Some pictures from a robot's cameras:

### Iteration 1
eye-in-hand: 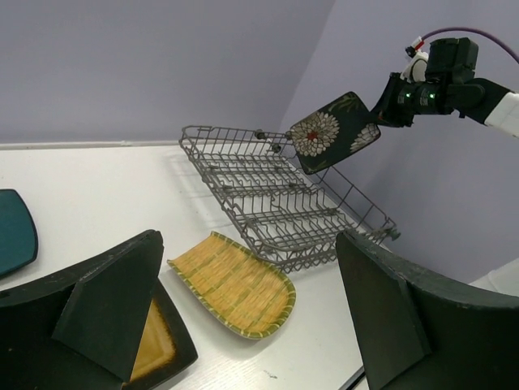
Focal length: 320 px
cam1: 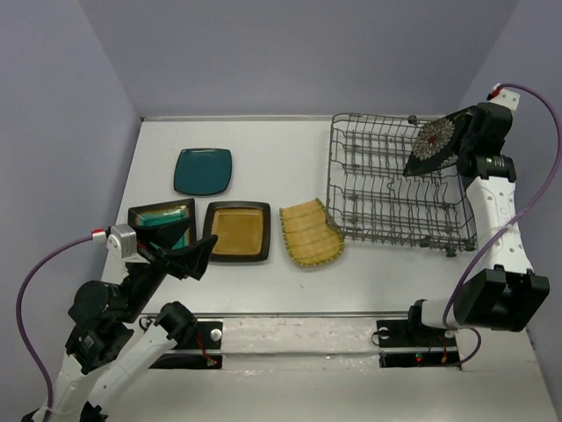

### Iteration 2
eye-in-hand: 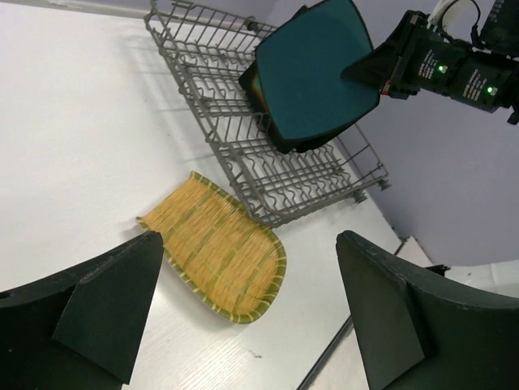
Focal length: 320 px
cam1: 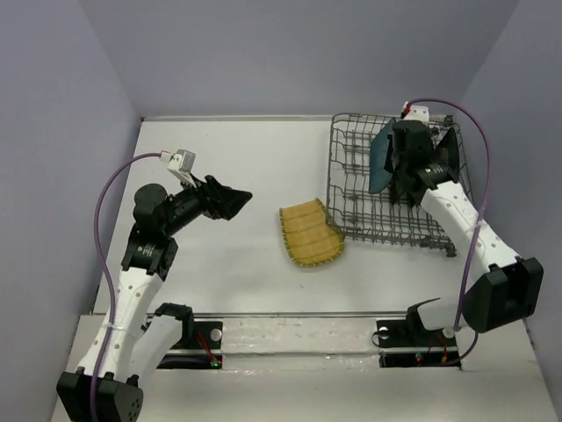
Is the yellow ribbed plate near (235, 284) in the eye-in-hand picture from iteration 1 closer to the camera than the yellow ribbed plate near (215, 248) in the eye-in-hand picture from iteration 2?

No

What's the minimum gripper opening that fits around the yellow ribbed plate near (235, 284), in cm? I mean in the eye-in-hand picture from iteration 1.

20.6 cm

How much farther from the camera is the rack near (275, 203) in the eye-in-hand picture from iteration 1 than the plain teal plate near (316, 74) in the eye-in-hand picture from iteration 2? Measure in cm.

34.3 cm

